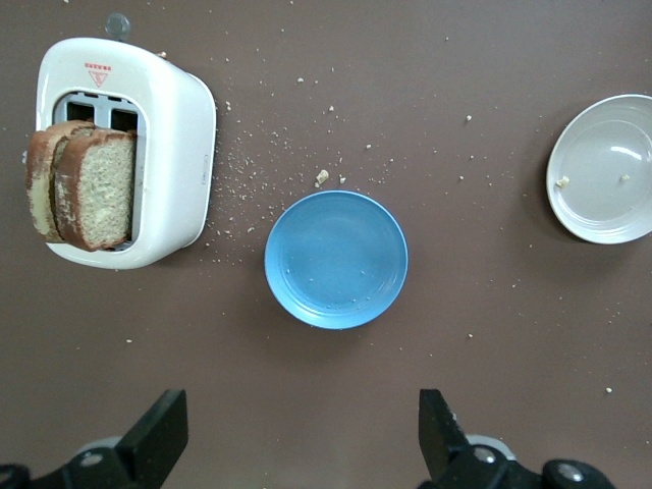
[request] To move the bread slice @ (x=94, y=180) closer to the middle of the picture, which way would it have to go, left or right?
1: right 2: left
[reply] 1
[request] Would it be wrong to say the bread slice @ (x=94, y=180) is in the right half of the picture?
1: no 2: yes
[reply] 2
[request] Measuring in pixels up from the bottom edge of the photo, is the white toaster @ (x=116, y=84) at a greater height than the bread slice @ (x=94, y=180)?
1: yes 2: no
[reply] 1
